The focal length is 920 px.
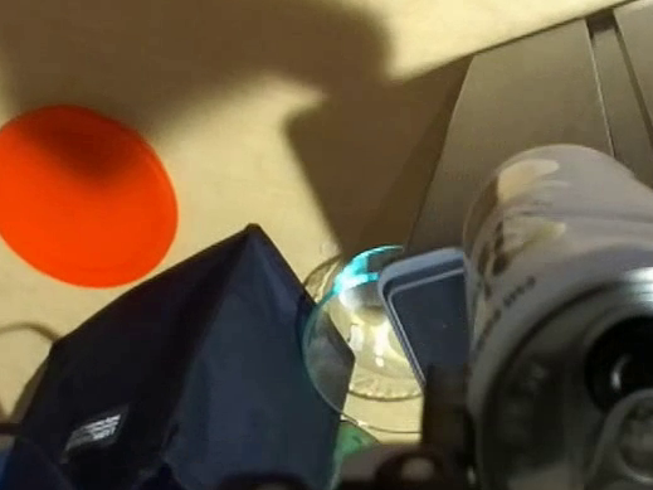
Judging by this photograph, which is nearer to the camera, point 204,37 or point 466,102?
point 466,102

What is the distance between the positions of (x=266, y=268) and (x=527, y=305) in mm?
609

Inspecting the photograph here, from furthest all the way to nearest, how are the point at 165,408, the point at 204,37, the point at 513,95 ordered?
the point at 204,37 → the point at 165,408 → the point at 513,95

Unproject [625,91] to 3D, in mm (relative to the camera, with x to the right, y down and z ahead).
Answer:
(151, -78, 459)

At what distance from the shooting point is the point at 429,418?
5.40 inches

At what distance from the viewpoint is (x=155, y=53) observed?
71.1 centimetres

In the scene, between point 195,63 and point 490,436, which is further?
point 195,63

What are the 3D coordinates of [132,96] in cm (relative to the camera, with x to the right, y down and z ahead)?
(-14.2, -11.0, 72.9)

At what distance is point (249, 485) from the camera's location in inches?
4.58

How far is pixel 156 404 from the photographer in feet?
2.040

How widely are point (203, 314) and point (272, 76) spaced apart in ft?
0.598

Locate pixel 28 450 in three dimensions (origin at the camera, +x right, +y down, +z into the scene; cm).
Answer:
(-22.0, 15.5, 71.6)

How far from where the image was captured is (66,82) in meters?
0.733

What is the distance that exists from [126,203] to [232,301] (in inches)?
5.29

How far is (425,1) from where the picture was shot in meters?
0.659

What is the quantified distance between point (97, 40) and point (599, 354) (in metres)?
0.630

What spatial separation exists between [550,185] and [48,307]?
69.8 centimetres

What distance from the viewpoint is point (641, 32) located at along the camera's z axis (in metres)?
0.546

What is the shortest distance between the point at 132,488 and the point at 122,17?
1.118 ft

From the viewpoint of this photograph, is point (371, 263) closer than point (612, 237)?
No

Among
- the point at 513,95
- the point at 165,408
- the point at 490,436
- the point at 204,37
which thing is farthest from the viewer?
the point at 204,37

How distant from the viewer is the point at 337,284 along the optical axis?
2.444ft

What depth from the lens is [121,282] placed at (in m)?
0.797
